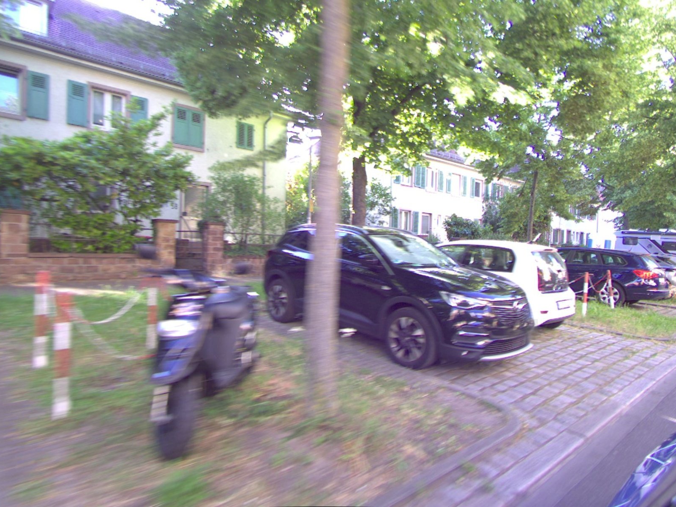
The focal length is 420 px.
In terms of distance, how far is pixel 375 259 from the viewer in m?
5.32

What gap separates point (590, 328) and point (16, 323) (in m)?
9.08

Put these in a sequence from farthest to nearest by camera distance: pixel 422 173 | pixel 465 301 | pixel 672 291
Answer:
pixel 422 173 → pixel 672 291 → pixel 465 301

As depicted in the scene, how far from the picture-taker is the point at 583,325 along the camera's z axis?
798cm

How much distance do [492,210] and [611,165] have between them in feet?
56.0

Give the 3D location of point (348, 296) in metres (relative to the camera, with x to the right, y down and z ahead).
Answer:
(0.14, 0.55, 5.62)

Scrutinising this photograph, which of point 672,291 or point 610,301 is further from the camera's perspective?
point 672,291

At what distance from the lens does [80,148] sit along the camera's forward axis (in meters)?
9.44

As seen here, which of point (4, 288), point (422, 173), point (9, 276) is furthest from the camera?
point (422, 173)

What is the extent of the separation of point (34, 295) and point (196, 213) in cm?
657

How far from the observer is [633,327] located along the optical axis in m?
7.73

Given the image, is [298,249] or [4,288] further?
[4,288]

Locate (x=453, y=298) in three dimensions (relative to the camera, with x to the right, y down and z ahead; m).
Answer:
(1.25, 0.47, 4.62)

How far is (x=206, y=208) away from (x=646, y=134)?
40.4 feet

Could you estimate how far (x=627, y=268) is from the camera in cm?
1096

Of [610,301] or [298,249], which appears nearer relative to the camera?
[298,249]

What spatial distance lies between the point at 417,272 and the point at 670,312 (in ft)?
29.9

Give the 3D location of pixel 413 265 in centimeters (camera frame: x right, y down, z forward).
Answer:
(95, 14, 530)

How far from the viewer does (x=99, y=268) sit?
1037 centimetres

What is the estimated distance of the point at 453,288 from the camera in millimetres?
4629

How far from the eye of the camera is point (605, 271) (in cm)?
1129

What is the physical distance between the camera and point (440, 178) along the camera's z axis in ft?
87.7

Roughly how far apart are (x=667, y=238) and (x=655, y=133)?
56.5 feet
